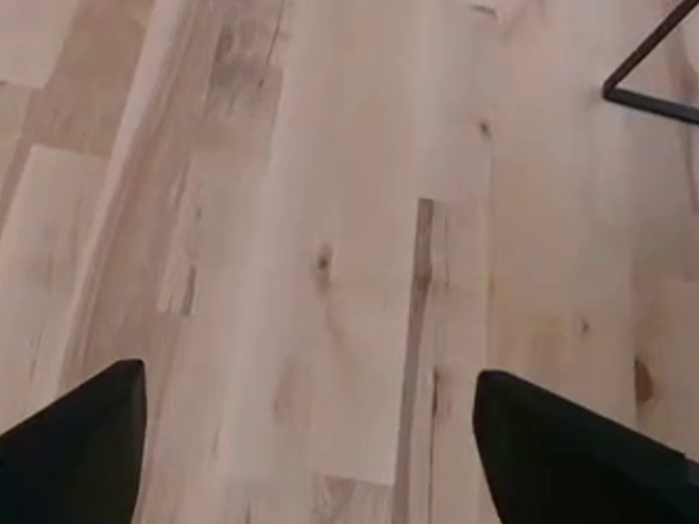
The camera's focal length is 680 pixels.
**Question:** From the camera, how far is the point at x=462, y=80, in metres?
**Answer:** approximately 0.455 metres

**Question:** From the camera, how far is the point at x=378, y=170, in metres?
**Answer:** approximately 0.413 metres

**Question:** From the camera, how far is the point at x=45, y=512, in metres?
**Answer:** approximately 0.061 metres

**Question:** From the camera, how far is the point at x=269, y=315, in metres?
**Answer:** approximately 0.361 metres

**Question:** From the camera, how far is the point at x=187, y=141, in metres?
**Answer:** approximately 0.387 metres

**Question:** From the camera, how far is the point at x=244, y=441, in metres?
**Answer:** approximately 0.333 metres

